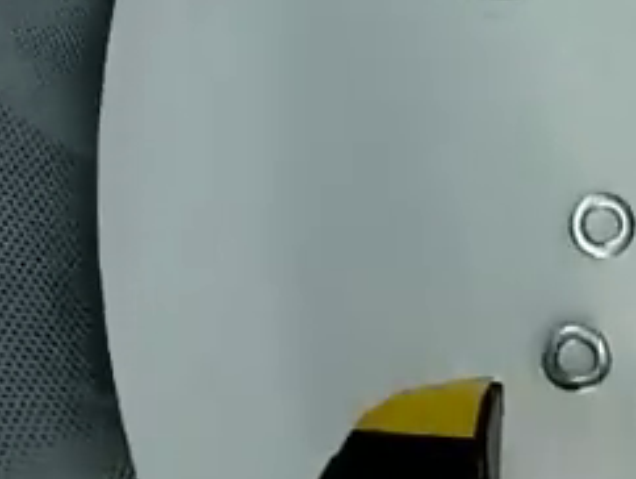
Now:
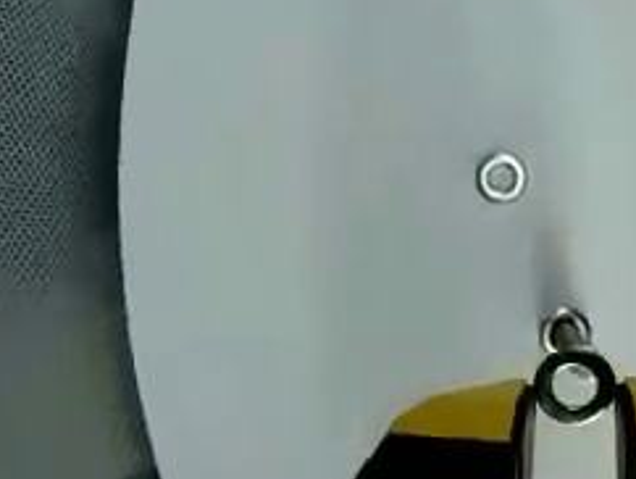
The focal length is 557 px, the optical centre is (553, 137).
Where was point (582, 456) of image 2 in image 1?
out of view
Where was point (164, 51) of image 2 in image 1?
[141, 138]
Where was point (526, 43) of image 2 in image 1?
[591, 57]
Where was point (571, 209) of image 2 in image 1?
out of view
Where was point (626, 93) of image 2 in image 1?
out of view
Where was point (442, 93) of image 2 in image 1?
[501, 132]
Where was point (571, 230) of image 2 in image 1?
out of view
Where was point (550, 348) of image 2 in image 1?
out of view
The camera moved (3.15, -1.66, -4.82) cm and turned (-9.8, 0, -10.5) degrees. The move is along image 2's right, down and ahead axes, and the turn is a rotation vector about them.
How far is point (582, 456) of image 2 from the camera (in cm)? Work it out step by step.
In image 1: out of view, so can't triangulate
Estimated depth: about 20.1 cm
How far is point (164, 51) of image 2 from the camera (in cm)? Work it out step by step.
In image 1: (141, 138)
Lens distortion: too large to triangulate
Estimated depth: about 21.4 cm
